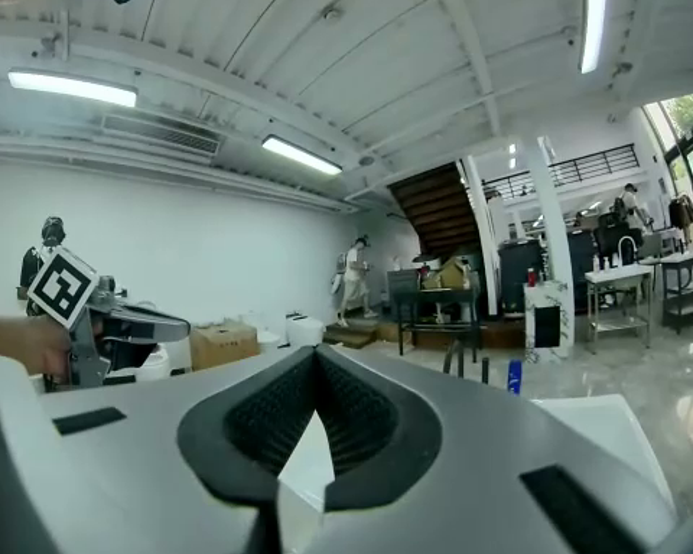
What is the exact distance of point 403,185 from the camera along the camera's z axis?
12.730ft

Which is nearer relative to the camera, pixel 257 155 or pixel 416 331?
pixel 257 155

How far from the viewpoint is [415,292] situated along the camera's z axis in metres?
3.09

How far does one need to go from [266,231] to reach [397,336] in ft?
8.85

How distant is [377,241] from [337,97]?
12.255 feet

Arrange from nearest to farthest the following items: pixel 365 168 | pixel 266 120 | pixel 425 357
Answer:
pixel 266 120, pixel 425 357, pixel 365 168

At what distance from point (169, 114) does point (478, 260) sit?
14.934 feet

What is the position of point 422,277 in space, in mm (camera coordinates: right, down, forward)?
(1212, 30, 3494)

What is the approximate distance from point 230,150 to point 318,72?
1602 mm

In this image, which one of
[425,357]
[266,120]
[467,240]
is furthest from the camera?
[467,240]

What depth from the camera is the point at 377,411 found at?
74 millimetres

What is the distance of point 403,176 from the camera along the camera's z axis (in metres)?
3.46

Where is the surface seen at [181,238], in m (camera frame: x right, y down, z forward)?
(-2.091, -0.425, 2.272)

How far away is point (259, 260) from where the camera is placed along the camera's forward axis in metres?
3.20

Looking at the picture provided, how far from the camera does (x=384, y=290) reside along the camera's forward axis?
5.00m

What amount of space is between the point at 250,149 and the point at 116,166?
174.6 cm

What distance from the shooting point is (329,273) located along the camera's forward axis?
4.43m

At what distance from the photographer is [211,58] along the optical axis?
998 millimetres

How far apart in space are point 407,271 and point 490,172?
2.17 m

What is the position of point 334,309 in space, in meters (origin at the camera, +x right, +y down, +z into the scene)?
(-0.242, 0.663, 4.471)

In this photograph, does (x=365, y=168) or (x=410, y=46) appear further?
(x=365, y=168)

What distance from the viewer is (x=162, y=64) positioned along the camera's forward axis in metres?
0.76

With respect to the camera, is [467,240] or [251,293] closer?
[251,293]
